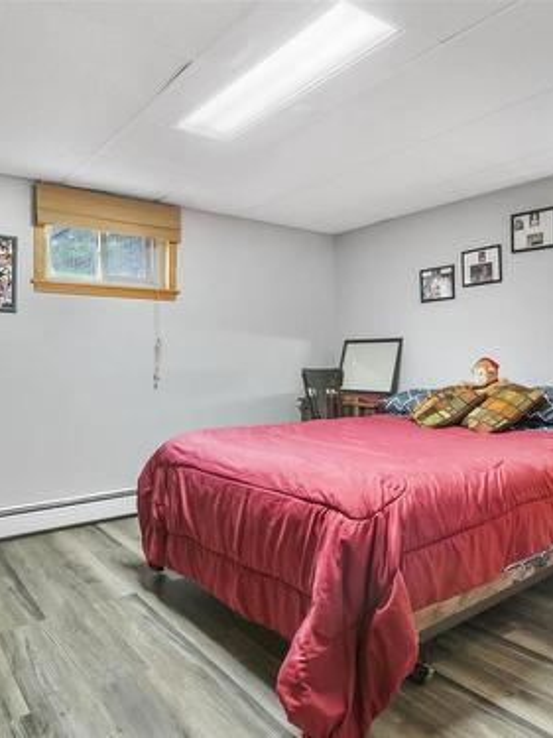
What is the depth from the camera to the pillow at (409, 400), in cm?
390.3
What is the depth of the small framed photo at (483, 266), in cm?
384.6
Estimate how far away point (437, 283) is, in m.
4.158
